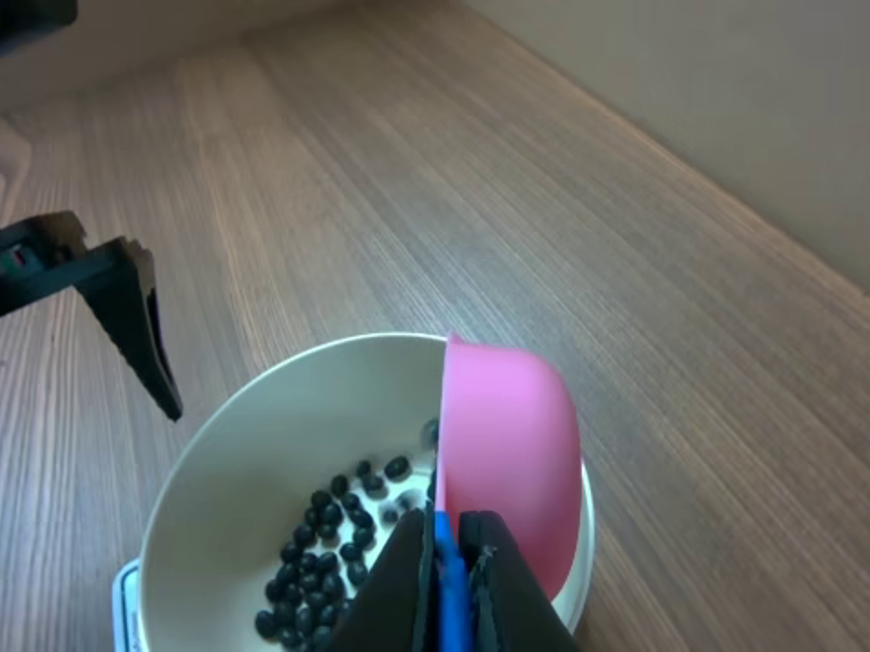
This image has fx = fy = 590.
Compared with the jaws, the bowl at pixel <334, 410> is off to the left.
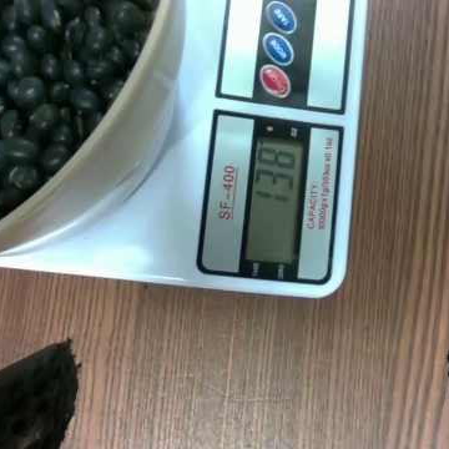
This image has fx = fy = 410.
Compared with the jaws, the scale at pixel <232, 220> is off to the left.
